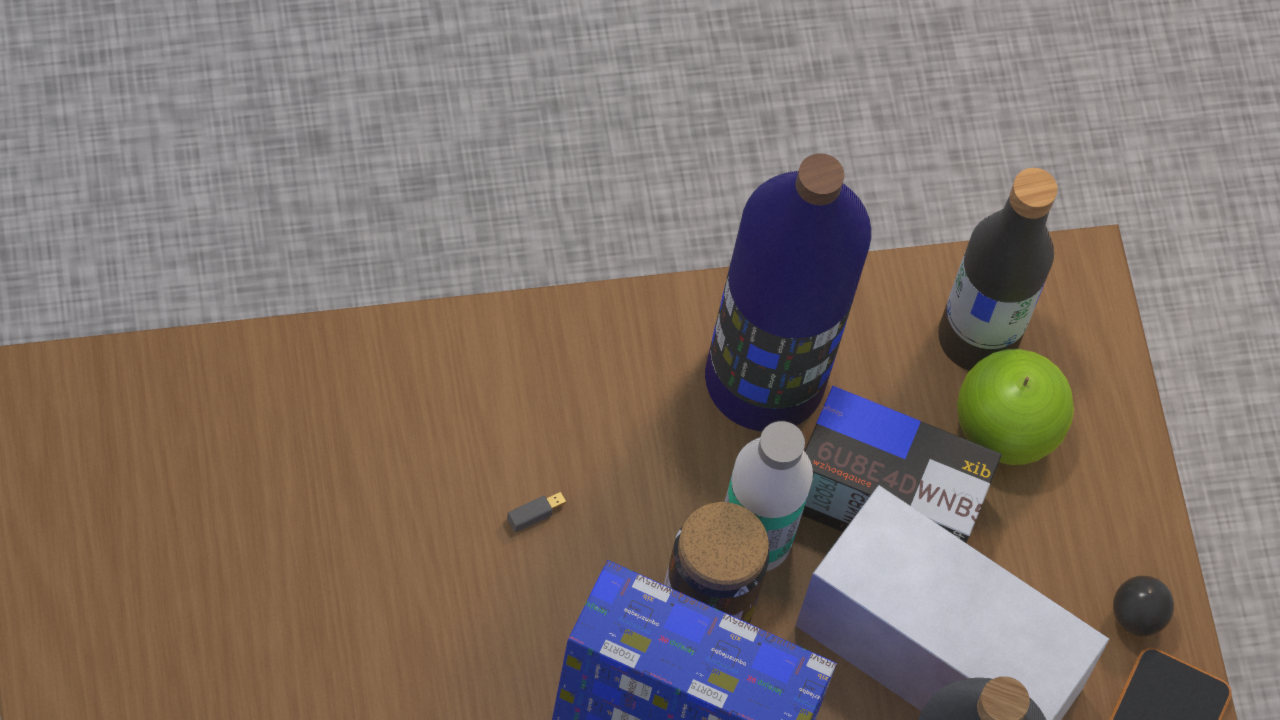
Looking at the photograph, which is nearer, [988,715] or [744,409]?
[988,715]

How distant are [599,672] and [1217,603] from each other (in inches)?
41.64

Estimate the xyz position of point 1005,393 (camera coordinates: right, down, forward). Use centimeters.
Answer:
(25.7, 2.4, 276.4)

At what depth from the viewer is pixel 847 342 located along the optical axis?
2.854 metres

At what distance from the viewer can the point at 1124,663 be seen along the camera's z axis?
9.071 ft

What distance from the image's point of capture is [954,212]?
11.825 ft

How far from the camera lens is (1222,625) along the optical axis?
135.88 inches

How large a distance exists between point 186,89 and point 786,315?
1093mm

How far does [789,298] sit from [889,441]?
0.167 metres

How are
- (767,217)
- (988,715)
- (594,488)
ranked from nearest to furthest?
(988,715)
(767,217)
(594,488)

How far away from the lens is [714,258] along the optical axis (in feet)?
11.687

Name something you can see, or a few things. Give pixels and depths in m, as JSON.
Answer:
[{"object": "plug", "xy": [534, 511], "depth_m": 2.760}, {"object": "bottle", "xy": [787, 295], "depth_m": 2.622}]

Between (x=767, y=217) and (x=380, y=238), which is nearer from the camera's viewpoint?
(x=767, y=217)

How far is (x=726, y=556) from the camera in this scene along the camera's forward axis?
2.640 meters

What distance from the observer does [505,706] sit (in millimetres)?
2710

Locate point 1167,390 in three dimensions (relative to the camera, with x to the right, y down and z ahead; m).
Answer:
(0.475, 0.027, 3.545)

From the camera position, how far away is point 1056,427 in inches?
109.17

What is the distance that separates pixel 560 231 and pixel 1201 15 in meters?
0.657
